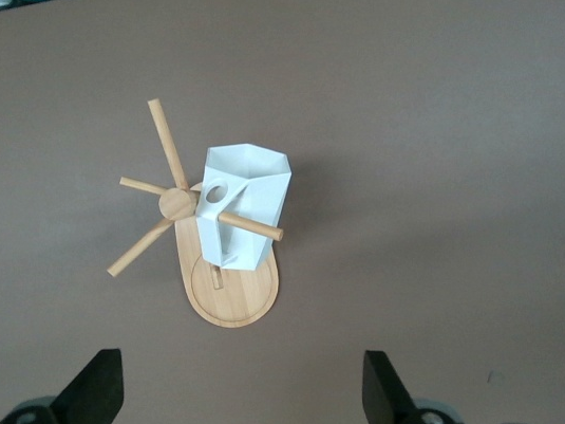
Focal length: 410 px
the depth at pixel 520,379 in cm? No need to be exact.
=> 63
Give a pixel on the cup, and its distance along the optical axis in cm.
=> 241,209, 35 cm
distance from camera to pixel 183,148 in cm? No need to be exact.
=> 59
